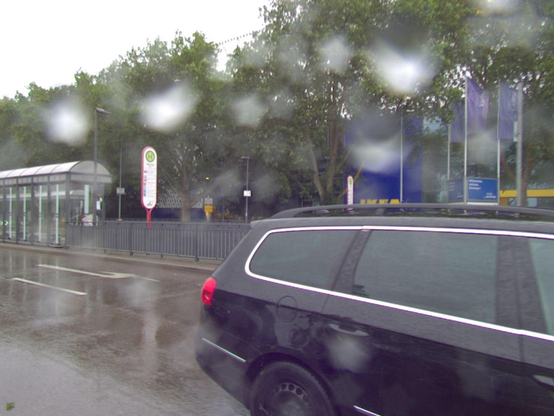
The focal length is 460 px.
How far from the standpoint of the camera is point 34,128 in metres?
51.8

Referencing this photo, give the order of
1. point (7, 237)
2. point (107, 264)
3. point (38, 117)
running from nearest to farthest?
1. point (107, 264)
2. point (7, 237)
3. point (38, 117)

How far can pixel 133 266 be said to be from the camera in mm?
11593

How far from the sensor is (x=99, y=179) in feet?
54.3

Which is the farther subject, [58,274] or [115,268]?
[115,268]

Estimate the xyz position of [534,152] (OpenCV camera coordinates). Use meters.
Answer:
(21.10, -4.40, 39.01)

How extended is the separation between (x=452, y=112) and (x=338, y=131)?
10.2 meters

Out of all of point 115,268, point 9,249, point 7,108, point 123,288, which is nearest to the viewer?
point 115,268

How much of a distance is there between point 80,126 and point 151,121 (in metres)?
6.30

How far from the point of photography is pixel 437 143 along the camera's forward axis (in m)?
36.8

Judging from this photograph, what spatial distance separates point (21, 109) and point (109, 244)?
5631 centimetres

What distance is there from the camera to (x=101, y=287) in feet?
46.3

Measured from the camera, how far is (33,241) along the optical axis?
1727 centimetres

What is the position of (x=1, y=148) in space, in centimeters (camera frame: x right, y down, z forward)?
(-3661, -763, 5815)

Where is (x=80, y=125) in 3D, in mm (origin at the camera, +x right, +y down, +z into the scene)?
(-17329, -7051, 39048)

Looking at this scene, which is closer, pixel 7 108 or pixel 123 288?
pixel 123 288

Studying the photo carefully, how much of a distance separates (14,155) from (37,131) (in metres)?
7.87

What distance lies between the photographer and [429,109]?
28839 millimetres

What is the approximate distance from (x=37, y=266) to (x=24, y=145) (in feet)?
157

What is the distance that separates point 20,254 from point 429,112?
2359 centimetres

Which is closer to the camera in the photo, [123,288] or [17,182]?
[123,288]

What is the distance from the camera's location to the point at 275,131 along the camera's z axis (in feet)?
107

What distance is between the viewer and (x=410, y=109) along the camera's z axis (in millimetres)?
30759
